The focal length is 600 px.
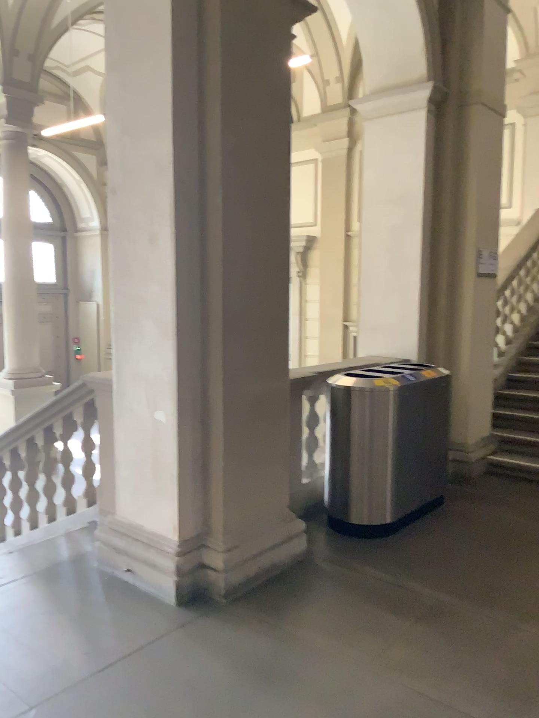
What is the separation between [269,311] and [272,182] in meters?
0.69

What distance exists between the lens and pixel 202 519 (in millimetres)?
3201

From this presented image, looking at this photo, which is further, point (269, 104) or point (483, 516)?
point (483, 516)

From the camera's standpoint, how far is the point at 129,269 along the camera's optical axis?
3.20 metres

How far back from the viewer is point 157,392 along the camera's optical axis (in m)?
3.09

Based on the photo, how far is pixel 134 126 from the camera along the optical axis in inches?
119

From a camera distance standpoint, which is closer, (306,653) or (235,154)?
(306,653)

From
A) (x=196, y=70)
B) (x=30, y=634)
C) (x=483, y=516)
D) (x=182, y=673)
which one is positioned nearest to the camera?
(x=182, y=673)

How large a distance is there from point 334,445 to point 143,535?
1.47 meters

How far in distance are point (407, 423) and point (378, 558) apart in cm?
87

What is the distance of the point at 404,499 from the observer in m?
3.96

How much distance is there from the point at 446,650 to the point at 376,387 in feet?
5.07

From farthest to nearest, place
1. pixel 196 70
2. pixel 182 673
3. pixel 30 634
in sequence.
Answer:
pixel 196 70, pixel 30 634, pixel 182 673

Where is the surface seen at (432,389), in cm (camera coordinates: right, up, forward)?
(112, -26, 406)

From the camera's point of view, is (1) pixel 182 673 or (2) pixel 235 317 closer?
(1) pixel 182 673

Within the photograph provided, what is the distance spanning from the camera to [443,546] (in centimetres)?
368

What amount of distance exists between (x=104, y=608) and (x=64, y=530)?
3.63ft

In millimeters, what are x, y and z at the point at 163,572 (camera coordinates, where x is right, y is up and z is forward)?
(-543, -1138, 3066)

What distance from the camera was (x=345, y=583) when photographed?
3.19m

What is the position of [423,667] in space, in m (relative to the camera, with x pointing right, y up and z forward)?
(0.65, -1.31, 2.47)

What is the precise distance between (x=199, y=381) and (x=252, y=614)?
118 cm

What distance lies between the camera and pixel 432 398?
409 cm

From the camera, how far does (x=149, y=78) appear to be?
2955 millimetres
